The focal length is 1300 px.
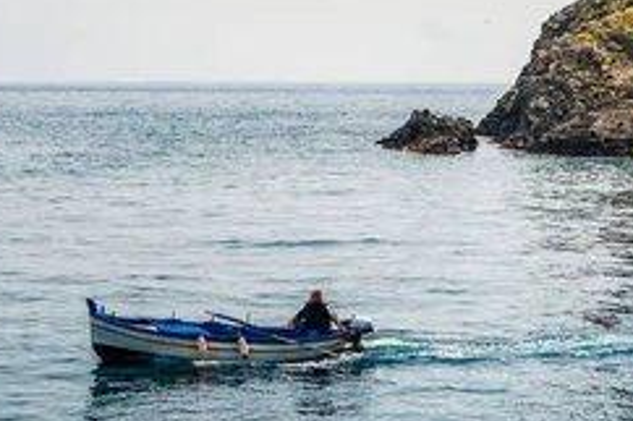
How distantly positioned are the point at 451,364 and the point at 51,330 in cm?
1623

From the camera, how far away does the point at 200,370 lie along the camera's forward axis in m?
46.1

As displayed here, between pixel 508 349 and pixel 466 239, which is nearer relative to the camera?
pixel 508 349

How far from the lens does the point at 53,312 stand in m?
55.8

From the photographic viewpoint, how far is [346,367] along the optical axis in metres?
46.5

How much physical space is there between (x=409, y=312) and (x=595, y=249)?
1943 centimetres

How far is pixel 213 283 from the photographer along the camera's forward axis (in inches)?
2496

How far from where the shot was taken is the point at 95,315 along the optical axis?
45580 millimetres

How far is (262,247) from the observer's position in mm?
75668

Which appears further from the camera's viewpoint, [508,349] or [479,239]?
[479,239]

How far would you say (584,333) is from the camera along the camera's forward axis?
166 ft

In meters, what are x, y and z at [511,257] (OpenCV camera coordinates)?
(10.54, 2.53, 70.26)

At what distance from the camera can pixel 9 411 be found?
40323 mm

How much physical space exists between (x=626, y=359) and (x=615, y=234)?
106 feet

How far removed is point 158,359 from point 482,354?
11.7 meters

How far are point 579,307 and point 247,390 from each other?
1833cm

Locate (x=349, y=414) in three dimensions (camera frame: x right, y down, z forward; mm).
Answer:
(1025, 6215, 40553)

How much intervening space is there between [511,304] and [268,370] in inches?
583

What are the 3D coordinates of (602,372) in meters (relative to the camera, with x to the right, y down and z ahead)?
(9.80, 5.52, 44.72)

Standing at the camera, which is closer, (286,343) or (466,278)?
(286,343)

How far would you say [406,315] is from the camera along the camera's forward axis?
181 feet

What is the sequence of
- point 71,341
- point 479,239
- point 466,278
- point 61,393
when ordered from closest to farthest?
point 61,393
point 71,341
point 466,278
point 479,239

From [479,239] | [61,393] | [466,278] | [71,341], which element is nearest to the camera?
[61,393]
